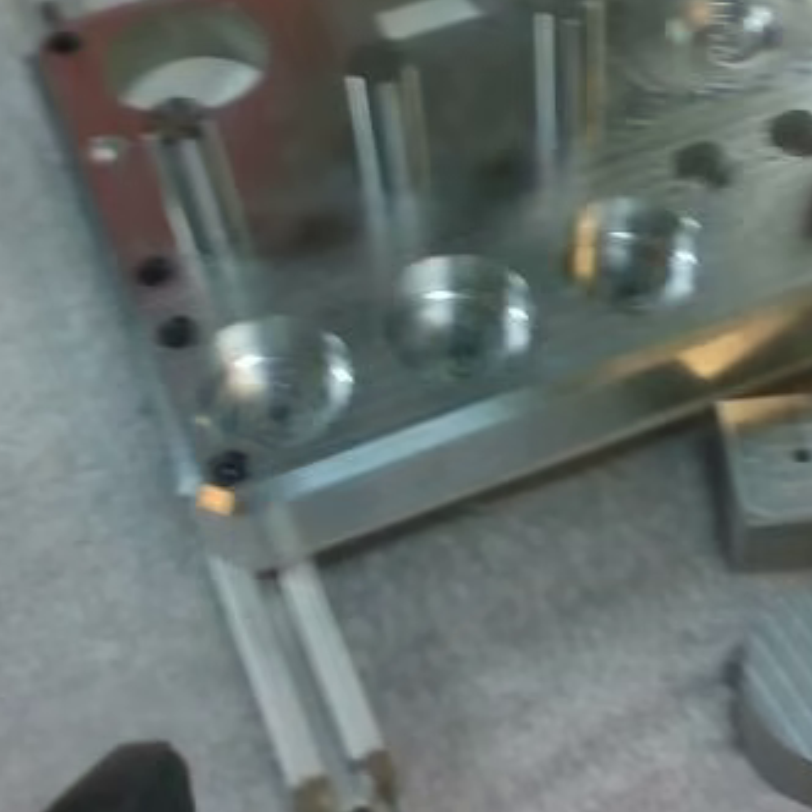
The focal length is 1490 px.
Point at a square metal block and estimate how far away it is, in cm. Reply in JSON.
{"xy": [805, 497], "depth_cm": 39.6}
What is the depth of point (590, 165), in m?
0.42
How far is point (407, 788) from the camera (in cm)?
38.1
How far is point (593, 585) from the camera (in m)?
0.41
